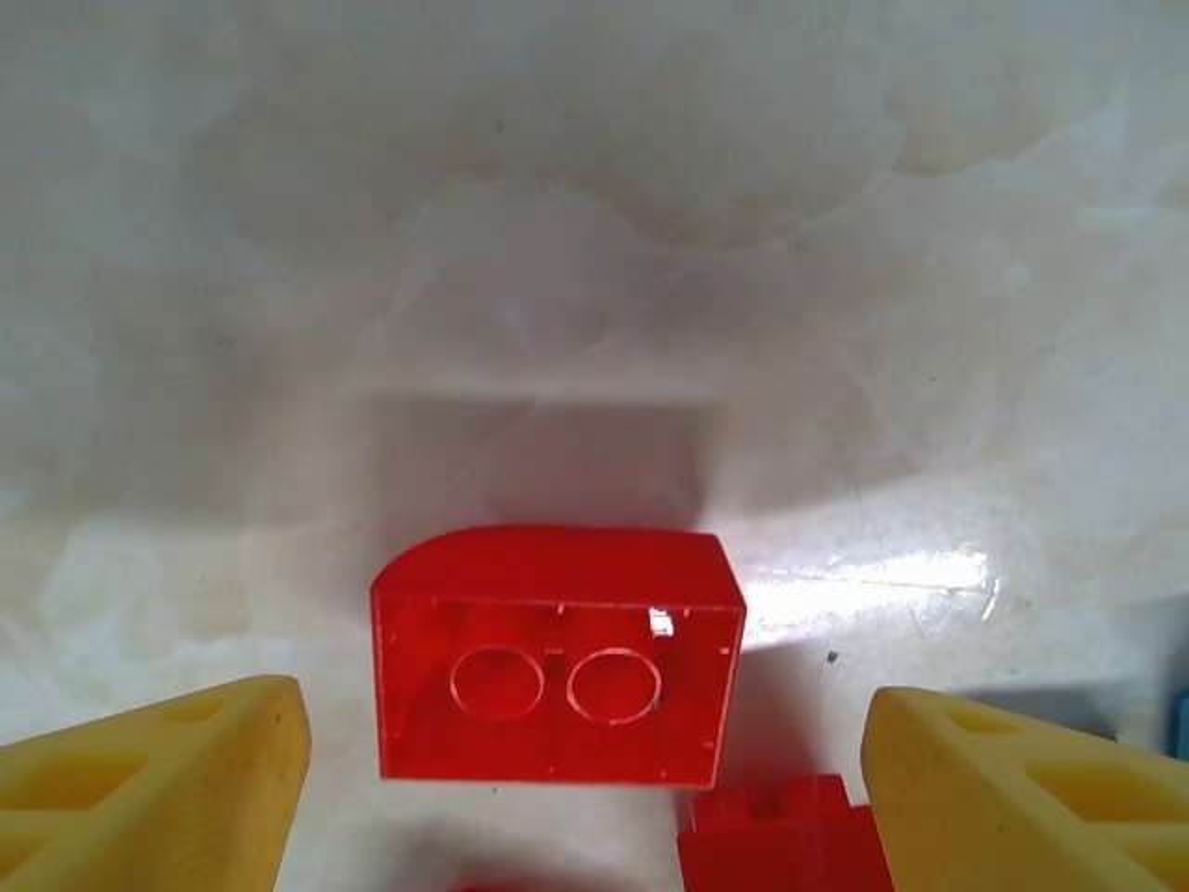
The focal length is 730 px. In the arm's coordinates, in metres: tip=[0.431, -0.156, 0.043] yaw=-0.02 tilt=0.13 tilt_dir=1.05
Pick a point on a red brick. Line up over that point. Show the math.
Red brick: at (548, 651)
Spot straight below the gripper: (586, 693)
Offset right in the image: about -0.005 m
Offset up in the image: about 0.006 m
Image right, in the arm's axes = (cos(yaw), sin(yaw)) = (cos(-0.02), sin(-0.02)) = (1.000, -0.020)
Image up, in the arm's axes = (-sin(yaw), cos(yaw)) = (0.020, 1.000)
Move = offset right * image right + offset up * image up = -0.005 * (1.000, -0.020) + 0.006 * (0.020, 1.000) = (-0.005, 0.006) m
Target = tip + move = (0.431, -0.156) + (-0.005, 0.006) = (0.426, -0.150) m
Length of the move = sqrt((-0.005)^2 + 0.006^2) = 0.008 m
Lined up to begin with (within 0.02 m)? 0.008 < 0.02, so yes
